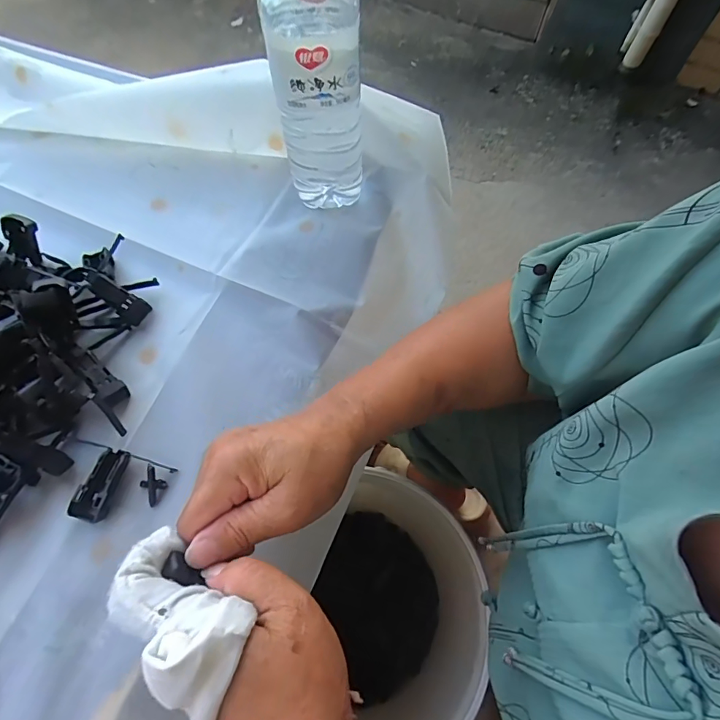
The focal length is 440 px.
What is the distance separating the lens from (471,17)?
136.7 cm

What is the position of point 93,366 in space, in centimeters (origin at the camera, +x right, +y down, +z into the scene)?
(-19.5, 0.5, 32.4)

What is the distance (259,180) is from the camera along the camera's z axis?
1.345 ft

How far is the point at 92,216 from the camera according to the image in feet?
1.273

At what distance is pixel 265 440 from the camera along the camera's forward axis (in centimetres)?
23.8

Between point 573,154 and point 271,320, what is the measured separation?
111.4 centimetres

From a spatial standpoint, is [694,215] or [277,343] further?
[277,343]

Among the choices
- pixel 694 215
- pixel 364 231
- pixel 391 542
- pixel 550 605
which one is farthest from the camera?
pixel 391 542

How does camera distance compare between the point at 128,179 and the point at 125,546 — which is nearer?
the point at 125,546

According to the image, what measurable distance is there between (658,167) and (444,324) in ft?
3.699

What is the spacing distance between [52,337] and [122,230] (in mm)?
120

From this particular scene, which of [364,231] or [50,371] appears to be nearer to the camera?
[50,371]

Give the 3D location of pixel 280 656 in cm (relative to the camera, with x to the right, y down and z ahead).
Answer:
(-3.4, 12.4, 18.5)

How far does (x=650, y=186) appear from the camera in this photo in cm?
109.6

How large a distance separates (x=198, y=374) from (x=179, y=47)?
1492mm

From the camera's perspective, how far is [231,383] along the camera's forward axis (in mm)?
337

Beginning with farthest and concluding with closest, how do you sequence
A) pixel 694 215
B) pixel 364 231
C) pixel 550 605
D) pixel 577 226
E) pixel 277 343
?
pixel 577 226 > pixel 364 231 > pixel 277 343 > pixel 550 605 > pixel 694 215

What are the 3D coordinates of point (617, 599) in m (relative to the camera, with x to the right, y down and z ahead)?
(0.129, 0.120, 0.221)

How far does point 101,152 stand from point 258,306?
23.4cm

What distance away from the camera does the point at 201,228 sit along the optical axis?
1.275ft

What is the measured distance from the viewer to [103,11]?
56.91 inches

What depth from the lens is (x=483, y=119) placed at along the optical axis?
1.223 m

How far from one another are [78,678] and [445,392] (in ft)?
0.919
